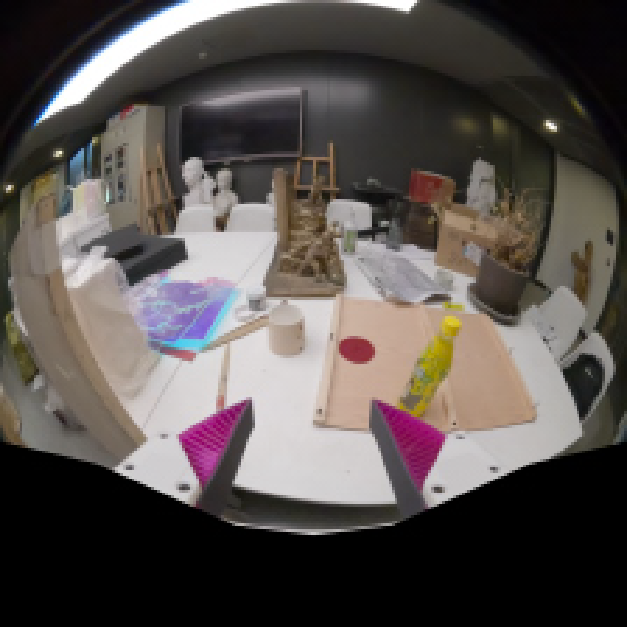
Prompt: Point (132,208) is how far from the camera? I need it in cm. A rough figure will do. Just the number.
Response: 220

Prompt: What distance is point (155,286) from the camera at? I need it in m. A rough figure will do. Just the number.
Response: 0.77

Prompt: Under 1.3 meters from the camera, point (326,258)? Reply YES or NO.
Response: YES

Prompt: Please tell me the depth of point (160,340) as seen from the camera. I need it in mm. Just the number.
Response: 543

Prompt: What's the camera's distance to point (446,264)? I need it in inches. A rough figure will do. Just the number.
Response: 42

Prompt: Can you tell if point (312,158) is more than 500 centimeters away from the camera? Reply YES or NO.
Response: NO

